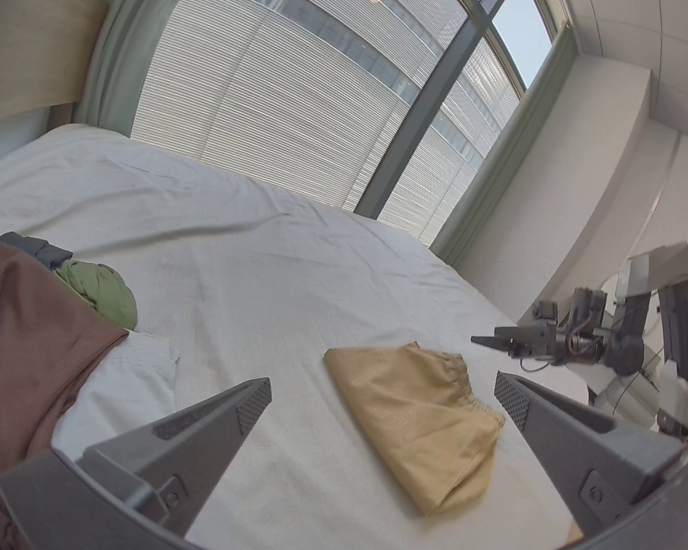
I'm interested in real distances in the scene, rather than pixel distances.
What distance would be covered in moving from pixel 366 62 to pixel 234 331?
4.688ft

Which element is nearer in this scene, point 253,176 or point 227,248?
point 227,248

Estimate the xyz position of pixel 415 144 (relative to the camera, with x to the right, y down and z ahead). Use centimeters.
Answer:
(42.3, -79.7, 130.2)

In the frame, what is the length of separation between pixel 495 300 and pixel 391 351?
182.9 centimetres

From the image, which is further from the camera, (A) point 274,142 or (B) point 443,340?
(A) point 274,142

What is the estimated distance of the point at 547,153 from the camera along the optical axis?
4.788ft

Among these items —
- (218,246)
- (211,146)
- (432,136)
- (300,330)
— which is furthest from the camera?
(432,136)

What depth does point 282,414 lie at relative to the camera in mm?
261

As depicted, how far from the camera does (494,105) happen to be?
1.373 m

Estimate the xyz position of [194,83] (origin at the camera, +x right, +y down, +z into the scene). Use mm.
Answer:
(-673, -794, 773)

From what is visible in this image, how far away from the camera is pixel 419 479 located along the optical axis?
210 mm

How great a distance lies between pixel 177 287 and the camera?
336 millimetres

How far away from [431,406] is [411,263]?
0.776 meters

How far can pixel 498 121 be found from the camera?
146.5 cm

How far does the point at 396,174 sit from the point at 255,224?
3.459ft

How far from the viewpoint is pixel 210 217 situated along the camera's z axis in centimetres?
54.6

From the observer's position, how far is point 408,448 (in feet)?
0.791

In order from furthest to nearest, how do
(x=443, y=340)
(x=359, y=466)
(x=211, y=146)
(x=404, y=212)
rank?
(x=404, y=212) → (x=211, y=146) → (x=443, y=340) → (x=359, y=466)

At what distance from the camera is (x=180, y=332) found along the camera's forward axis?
11.12 inches

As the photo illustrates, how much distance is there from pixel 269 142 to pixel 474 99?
1443 mm

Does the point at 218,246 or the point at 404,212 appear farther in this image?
the point at 404,212

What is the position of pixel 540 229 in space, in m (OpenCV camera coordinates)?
(1.577, -0.357, 1.530)

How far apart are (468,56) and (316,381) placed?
1845 millimetres
